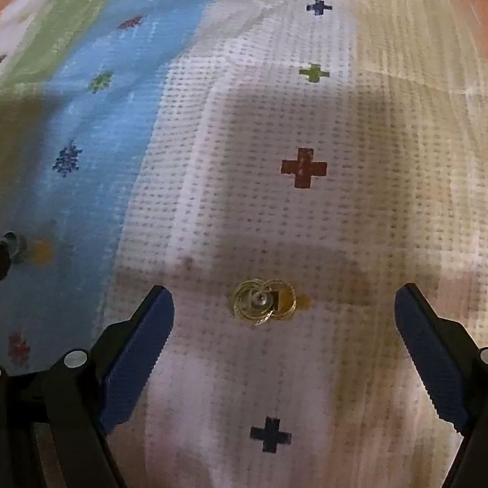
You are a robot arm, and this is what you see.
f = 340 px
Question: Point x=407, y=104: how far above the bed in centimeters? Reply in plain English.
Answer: It's 0.0 cm up.

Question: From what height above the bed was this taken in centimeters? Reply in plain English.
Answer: The camera is at 13.4 cm.

